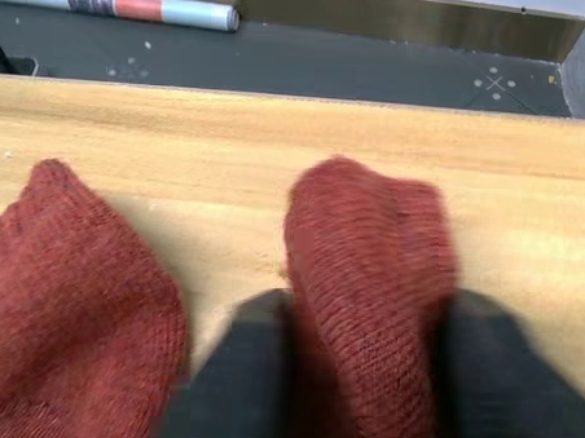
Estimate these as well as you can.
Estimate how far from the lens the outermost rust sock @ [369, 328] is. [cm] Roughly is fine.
8 cm.

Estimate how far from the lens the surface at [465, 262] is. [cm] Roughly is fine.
11 cm.

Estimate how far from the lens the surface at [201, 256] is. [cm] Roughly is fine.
12 cm.

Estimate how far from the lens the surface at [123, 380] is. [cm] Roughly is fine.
10 cm.

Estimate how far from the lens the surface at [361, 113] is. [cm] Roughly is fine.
13 cm.

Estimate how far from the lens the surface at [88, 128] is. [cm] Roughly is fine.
14 cm.

